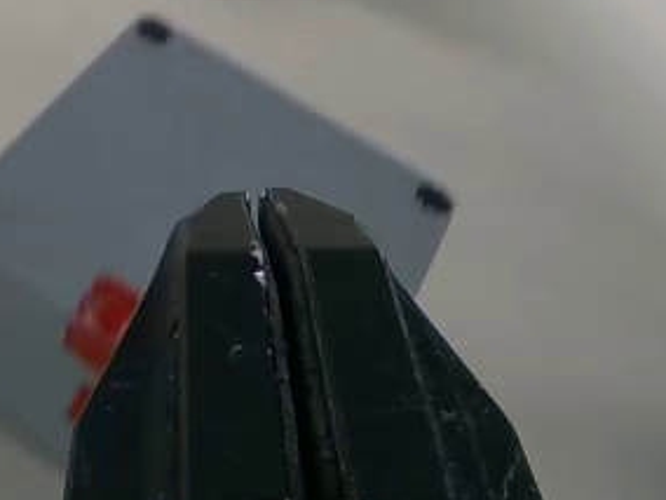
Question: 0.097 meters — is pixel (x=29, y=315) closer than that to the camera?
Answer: No.

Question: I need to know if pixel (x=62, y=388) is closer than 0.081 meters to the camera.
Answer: No.

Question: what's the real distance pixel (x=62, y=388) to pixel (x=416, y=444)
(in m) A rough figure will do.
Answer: 0.11 meters.

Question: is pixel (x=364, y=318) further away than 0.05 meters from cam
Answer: Yes.

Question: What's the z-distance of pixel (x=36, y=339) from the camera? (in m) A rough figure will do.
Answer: 0.15 meters.

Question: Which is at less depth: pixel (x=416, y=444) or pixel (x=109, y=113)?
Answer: Pixel (x=416, y=444).

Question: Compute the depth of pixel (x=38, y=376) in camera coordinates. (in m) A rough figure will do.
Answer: 0.16 meters.

